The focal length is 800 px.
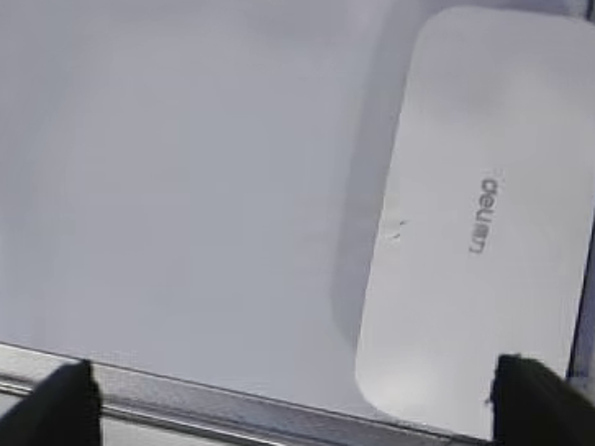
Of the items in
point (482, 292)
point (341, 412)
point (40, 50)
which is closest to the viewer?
point (482, 292)

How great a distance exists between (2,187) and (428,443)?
0.601 feet

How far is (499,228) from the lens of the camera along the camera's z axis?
0.238 meters

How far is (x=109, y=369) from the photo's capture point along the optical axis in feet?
0.954

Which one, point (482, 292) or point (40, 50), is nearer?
point (482, 292)

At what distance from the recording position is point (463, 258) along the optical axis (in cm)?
24.0

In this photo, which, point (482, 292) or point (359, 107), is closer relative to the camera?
point (482, 292)

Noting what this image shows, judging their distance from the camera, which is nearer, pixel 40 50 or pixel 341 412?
pixel 341 412

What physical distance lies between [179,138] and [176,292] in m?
0.057

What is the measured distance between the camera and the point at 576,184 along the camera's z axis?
0.236 meters

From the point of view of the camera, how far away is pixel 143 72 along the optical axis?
0.301 metres

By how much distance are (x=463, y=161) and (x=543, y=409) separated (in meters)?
0.152

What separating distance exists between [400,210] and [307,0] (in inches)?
3.69

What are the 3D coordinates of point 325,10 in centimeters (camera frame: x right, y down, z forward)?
(1.0, -7.6, 29.0)

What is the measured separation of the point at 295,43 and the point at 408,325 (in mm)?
113

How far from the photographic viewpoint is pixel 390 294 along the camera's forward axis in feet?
0.800

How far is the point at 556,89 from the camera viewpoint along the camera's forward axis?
0.795 ft

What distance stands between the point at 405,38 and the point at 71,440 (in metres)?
0.212

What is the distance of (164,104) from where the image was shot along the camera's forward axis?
0.979ft

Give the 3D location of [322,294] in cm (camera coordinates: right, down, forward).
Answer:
(0.9, 2.5, 28.1)

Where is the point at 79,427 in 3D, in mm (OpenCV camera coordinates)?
(-29, 27, 107)

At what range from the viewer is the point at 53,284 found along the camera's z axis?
30.0 centimetres

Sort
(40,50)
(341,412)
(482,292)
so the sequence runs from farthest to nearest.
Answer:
1. (40,50)
2. (341,412)
3. (482,292)
